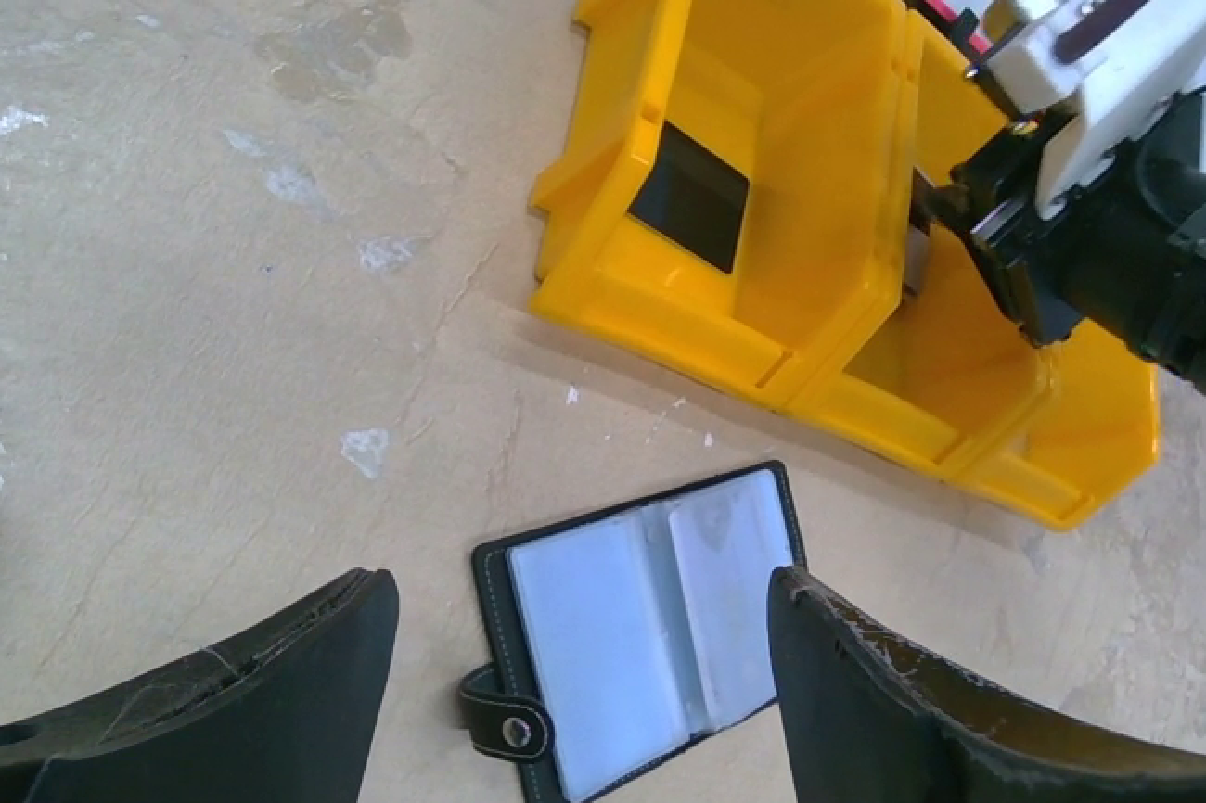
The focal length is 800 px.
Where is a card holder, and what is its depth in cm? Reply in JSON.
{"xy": [622, 594], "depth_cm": 31.0}
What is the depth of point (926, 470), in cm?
38.8
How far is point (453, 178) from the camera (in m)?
0.297
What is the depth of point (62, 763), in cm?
5.9
